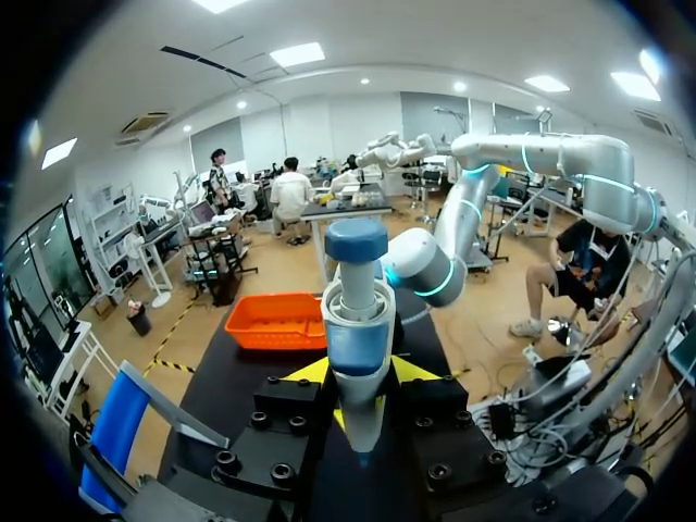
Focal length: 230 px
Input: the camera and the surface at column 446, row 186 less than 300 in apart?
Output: Yes
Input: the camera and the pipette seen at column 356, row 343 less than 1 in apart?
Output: No
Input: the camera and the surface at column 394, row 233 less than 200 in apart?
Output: Yes
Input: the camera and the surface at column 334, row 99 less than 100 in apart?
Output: No
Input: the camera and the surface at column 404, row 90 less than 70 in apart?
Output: No
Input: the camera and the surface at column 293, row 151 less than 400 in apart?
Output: Yes
